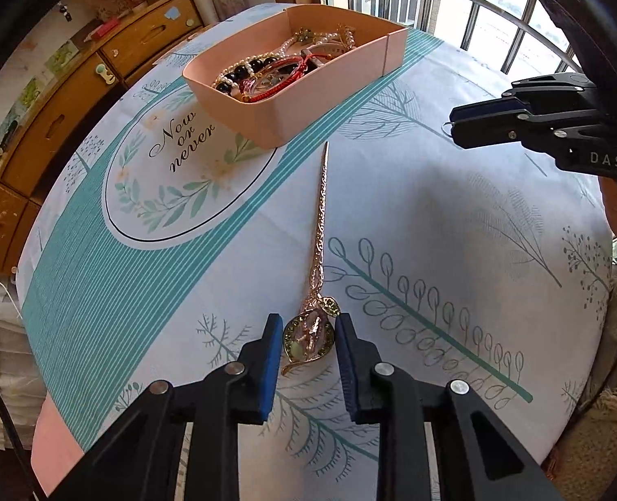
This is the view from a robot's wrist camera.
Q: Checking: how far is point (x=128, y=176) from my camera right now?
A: 0.188 m
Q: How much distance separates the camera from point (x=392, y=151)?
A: 0.164 m
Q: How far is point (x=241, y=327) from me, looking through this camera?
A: 0.140 m
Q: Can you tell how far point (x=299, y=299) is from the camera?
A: 0.142 m
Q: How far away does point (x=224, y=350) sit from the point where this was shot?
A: 0.137 m
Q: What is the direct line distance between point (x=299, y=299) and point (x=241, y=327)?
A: 0.039 m
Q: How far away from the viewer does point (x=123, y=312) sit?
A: 0.150 m
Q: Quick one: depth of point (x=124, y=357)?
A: 0.140 m
